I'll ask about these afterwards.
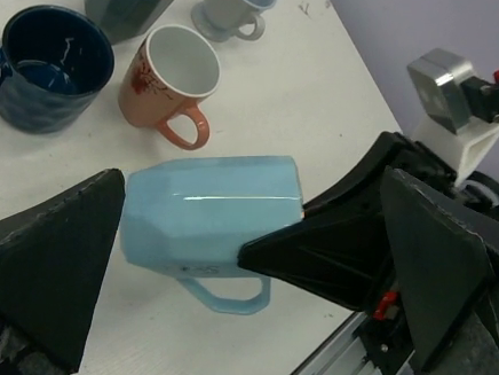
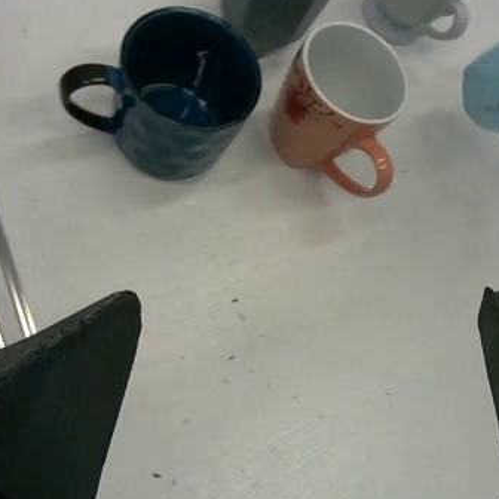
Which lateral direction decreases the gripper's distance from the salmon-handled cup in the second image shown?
right
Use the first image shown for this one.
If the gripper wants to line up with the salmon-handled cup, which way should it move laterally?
left
